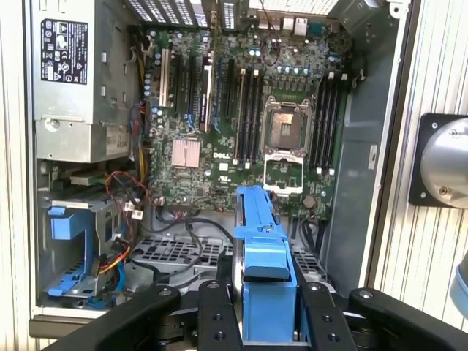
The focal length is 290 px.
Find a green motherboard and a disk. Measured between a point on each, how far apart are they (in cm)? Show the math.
Green motherboard: at (248, 110), depth ≈ 46.5 cm
Disk: at (263, 286), depth ≈ 11.2 cm
Difference in the image plane ≈ 15.3 cm
Depth difference = 46.5 - 11.2 = 35.3 cm
Total distance = √(difference in the image plane² + depth difference²) = √(15.3² + 35.3²) = 38.5 cm
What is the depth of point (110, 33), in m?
0.34
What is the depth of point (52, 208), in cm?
34.5
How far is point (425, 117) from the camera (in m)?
0.49
